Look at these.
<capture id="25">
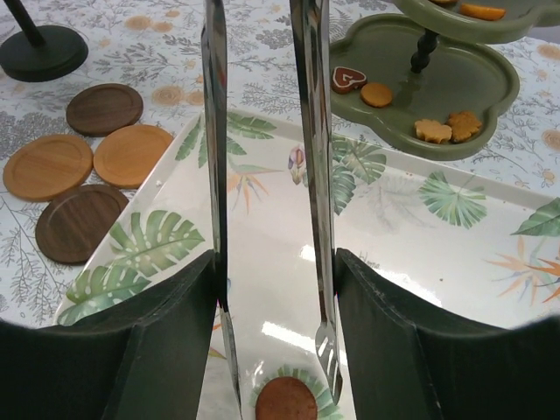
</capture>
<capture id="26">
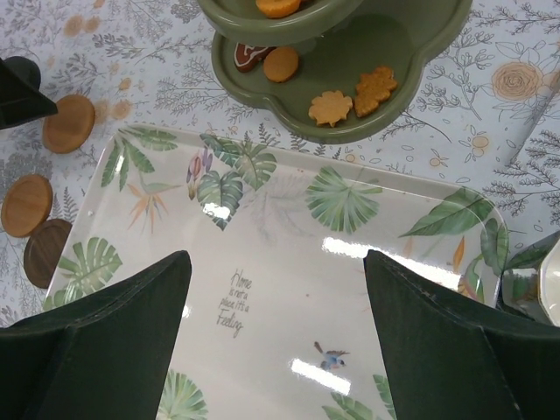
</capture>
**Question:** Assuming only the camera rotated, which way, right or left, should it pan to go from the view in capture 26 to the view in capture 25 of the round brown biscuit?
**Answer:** left

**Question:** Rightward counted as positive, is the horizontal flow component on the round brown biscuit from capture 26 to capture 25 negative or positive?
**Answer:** positive

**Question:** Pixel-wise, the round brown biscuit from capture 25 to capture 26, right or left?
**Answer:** left

